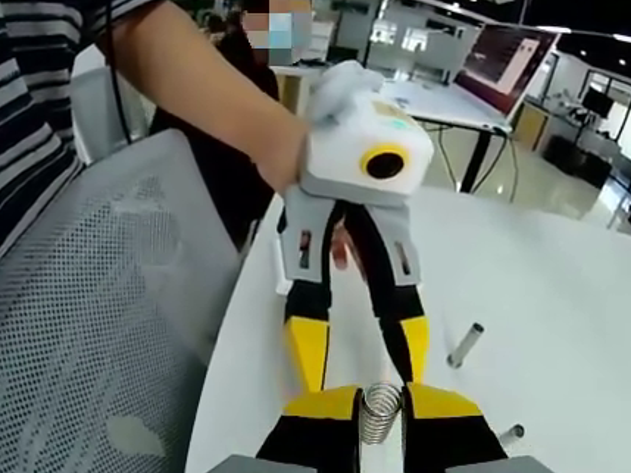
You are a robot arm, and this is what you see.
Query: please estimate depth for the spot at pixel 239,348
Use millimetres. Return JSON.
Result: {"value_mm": 266}
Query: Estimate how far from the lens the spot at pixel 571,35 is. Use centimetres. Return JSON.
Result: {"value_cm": 322.1}
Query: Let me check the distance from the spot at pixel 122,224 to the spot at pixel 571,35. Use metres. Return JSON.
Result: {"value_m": 6.507}
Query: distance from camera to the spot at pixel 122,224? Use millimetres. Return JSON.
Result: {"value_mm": 219}
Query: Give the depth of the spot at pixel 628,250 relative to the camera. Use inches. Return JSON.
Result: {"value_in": 19.5}
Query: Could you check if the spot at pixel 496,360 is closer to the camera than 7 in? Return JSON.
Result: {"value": false}
